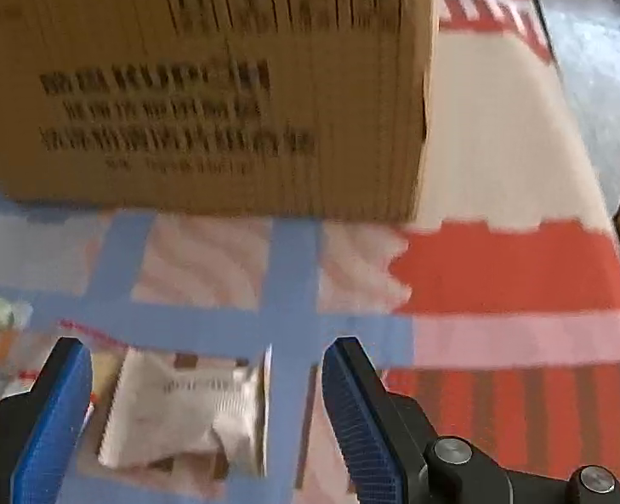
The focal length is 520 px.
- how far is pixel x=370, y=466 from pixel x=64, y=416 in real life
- 6.0 cm
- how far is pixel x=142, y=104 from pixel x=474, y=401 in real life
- 18.3 cm
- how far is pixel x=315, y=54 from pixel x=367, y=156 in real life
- 5.4 cm
